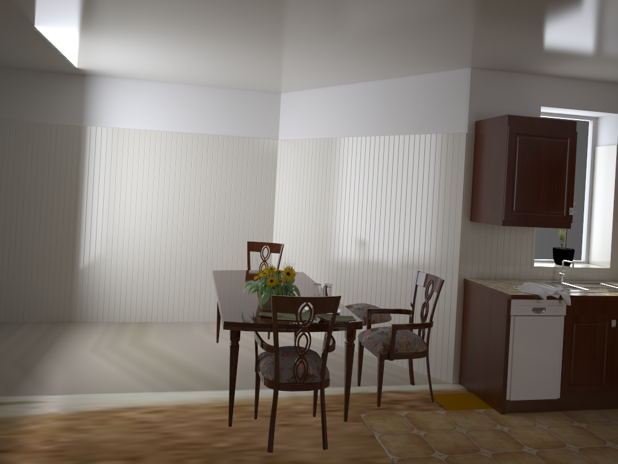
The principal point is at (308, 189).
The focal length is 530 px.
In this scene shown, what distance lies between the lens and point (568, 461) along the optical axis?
118 inches

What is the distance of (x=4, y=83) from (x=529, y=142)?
4.74 meters

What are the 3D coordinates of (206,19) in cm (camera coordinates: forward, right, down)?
(327, -63, -104)

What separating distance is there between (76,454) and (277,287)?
4.43 ft

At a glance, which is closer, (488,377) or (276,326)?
(276,326)

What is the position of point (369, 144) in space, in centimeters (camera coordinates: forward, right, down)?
(480, 55, -40)

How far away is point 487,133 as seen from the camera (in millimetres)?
3965

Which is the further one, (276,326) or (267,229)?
(267,229)

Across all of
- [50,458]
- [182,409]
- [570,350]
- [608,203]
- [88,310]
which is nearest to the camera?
[50,458]

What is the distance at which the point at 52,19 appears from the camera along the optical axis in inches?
136

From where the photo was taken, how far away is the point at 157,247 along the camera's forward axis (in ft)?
17.9

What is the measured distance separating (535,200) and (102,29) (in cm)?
321

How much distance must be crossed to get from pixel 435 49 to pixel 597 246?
7.69 feet

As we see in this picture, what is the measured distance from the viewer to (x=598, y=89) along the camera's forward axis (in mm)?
4381

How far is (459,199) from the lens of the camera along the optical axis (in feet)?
13.6

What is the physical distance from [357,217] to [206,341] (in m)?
1.79

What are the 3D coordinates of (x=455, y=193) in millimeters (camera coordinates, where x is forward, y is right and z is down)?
(4172, 1149, 34)

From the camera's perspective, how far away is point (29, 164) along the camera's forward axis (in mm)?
5185

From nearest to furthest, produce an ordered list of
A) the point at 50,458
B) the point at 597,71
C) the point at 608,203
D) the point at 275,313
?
1. the point at 275,313
2. the point at 50,458
3. the point at 597,71
4. the point at 608,203

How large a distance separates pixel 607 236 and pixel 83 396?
4211mm

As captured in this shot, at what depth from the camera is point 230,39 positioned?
3.70m

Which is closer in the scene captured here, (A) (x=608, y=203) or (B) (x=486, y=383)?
(B) (x=486, y=383)

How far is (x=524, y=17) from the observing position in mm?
2917
